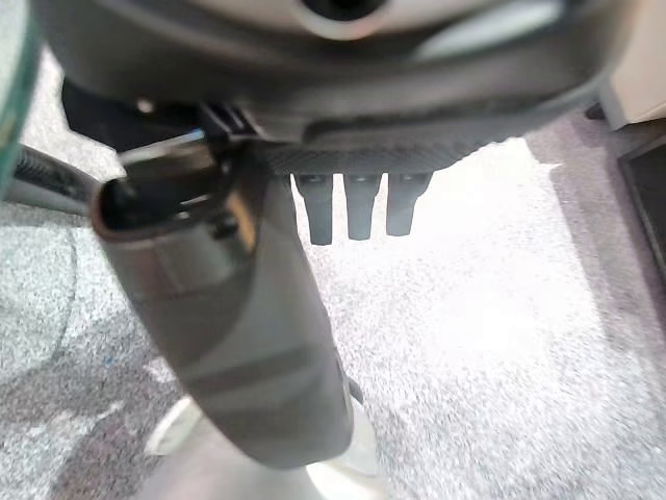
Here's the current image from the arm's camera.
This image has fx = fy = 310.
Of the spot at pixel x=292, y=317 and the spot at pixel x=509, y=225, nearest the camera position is the spot at pixel x=292, y=317.
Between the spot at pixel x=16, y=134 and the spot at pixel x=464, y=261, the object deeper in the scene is the spot at pixel x=464, y=261.
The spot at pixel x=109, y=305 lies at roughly 17.2 in from the camera.
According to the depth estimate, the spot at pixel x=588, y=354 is 18.3 in from the camera.
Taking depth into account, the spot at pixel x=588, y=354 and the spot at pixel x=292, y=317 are 22.5 in apart.
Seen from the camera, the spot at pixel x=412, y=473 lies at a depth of 16.1 in.
